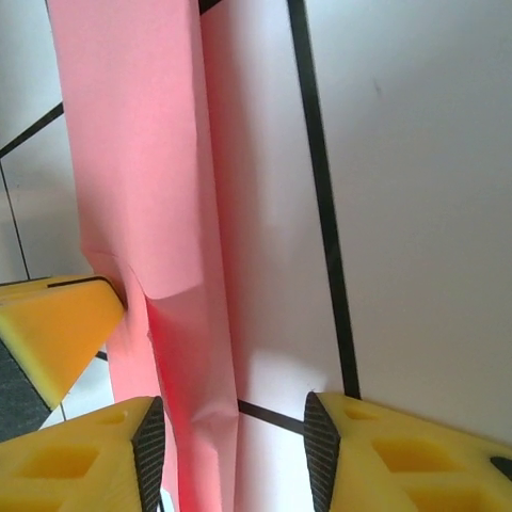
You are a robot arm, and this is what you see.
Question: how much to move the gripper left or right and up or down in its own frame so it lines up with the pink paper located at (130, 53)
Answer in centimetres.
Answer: Move the gripper 2.7 cm to the left and 7.2 cm up.

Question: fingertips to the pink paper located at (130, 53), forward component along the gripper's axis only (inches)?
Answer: Something like 2.0 in.

